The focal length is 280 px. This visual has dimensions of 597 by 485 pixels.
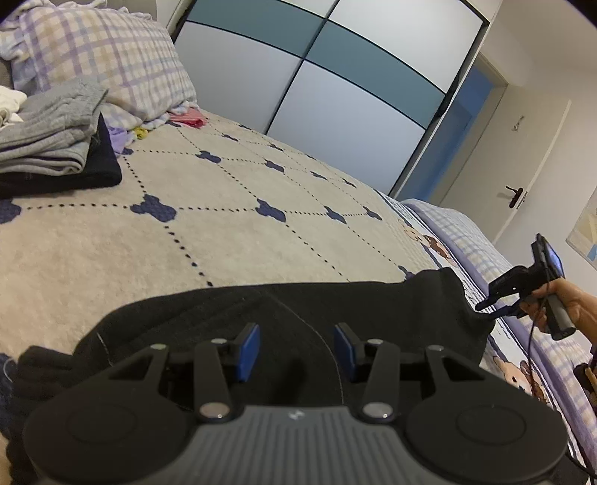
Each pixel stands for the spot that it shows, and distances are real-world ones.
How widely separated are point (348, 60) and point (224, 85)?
28.08 inches

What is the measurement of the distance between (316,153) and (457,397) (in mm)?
1642

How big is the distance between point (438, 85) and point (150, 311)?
1901 millimetres

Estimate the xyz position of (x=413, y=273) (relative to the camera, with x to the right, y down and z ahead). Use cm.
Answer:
(25.0, 2.3, 56.3)

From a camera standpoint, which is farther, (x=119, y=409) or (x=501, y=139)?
(x=501, y=139)

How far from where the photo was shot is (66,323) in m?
0.144

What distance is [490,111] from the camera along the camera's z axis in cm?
191.2

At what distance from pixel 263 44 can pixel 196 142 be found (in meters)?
1.084

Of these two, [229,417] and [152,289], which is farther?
[152,289]

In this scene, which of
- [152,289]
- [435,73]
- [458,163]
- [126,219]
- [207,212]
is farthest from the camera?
[458,163]

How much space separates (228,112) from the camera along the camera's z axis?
1393 mm

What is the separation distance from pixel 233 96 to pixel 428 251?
1.303m

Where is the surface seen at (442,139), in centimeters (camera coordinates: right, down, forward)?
(172.9, -145.6, 274.7)

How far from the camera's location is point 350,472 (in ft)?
0.136

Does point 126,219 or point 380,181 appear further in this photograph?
point 380,181

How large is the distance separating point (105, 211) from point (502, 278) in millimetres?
595

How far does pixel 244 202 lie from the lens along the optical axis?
1.471ft

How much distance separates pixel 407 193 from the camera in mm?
3231

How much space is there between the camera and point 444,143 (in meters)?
2.779

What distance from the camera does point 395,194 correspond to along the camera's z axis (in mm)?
1729

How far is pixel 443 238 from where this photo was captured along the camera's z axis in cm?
100.8

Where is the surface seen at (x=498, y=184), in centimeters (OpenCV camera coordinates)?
(163.7, -63.8, 176.6)

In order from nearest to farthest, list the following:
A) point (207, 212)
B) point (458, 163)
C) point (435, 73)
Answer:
point (207, 212), point (435, 73), point (458, 163)
